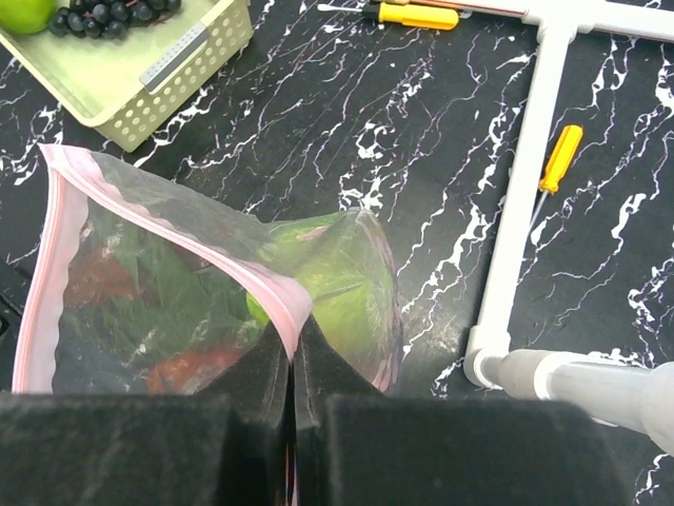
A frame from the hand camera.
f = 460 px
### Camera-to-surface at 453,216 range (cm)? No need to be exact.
approx. 45 centimetres

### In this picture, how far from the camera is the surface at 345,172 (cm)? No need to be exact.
approx. 47 centimetres

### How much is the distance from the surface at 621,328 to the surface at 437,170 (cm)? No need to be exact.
approx. 22 centimetres

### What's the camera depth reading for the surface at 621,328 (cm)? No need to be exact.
approx. 43 centimetres

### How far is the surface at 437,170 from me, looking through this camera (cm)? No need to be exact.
approx. 47 centimetres

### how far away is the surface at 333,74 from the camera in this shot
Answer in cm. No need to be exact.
approx. 49 centimetres

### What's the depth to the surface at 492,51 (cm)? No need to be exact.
approx. 49 centimetres

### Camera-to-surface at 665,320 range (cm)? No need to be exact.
approx. 43 centimetres

